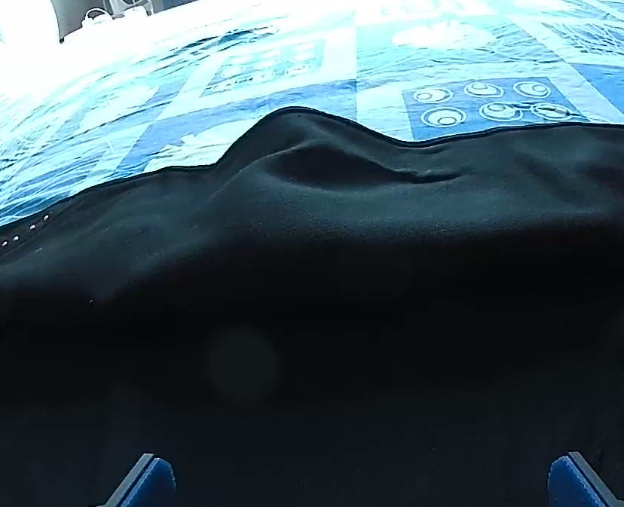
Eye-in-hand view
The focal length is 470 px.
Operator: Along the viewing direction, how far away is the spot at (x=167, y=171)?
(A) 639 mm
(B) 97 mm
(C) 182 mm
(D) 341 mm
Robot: D
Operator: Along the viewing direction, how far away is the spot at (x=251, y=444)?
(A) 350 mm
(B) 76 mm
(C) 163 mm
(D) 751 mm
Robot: C
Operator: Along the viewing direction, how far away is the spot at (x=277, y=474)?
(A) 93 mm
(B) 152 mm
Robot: B
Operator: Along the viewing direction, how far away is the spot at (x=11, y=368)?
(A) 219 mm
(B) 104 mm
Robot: A
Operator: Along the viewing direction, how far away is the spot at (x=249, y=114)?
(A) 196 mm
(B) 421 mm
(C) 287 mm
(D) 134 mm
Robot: B
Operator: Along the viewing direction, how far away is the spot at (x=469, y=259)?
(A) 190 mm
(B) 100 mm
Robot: A
